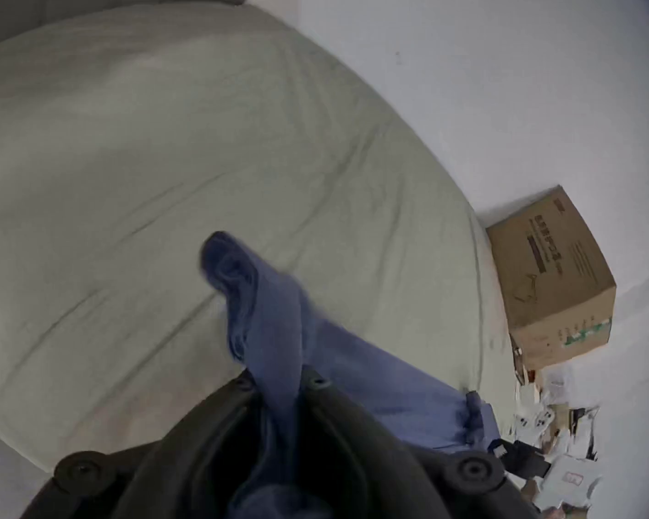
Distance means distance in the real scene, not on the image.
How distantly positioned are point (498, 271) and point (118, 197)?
4.261 feet

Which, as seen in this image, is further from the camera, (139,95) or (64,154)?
(139,95)

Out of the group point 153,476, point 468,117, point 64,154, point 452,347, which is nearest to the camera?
point 153,476

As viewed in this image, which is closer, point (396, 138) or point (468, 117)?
point (396, 138)

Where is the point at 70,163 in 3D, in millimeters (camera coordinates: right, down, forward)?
(-191, -77, 124)

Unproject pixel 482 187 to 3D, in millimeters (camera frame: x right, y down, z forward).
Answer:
(758, -334, 1079)

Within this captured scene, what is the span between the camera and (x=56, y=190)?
0.369 feet

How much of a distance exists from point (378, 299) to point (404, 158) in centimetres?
47.7

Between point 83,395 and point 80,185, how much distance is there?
14.8cm

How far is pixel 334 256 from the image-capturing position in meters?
0.281

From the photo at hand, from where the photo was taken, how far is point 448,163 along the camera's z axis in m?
1.045

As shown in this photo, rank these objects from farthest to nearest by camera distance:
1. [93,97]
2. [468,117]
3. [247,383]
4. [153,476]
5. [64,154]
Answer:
[468,117], [93,97], [64,154], [247,383], [153,476]

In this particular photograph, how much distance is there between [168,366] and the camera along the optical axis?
13.3 cm

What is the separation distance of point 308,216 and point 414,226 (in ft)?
0.873

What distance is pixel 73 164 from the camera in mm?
126

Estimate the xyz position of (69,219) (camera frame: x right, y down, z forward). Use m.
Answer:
(-0.170, -0.029, 0.116)

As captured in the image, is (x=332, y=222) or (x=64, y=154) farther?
(x=332, y=222)

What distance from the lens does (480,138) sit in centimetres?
91.9

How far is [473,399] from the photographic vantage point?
340mm

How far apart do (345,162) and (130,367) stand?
0.382 metres

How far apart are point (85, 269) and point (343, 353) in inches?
8.48

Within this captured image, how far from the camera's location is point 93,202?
0.435ft

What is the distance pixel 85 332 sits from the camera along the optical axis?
0.343 feet
